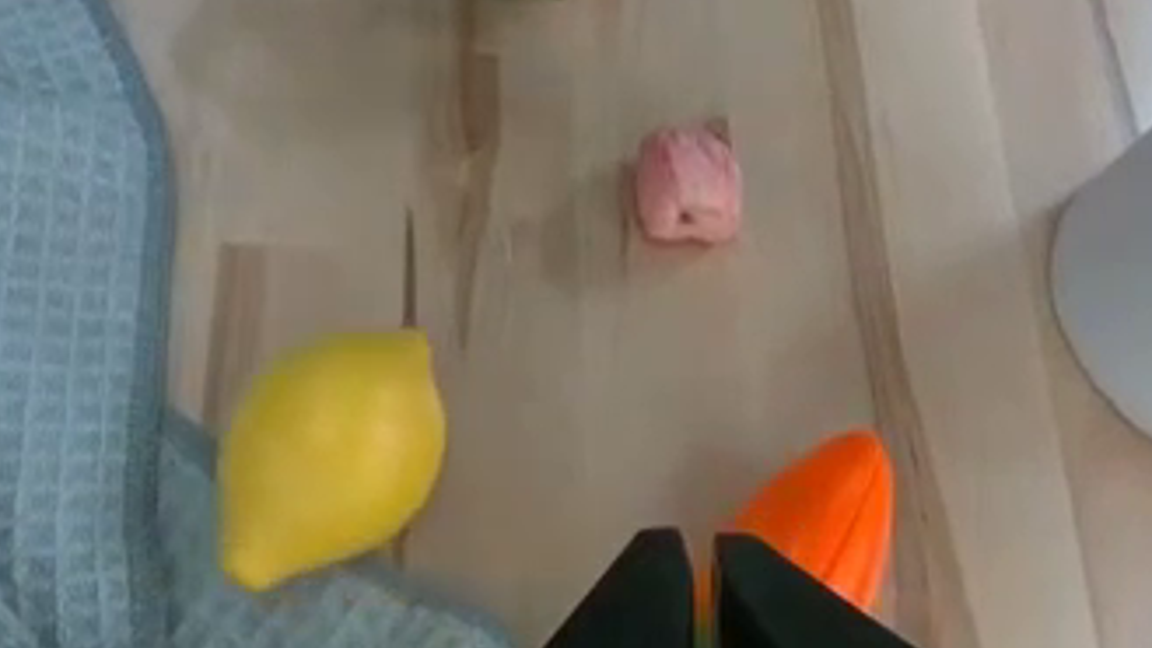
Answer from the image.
To push the yellow lemon off the nearer of the photo's left and right edges, which side of it do I poke, left or right? Right
Would cropping away the right half of this picture keep the yellow lemon in view? Yes
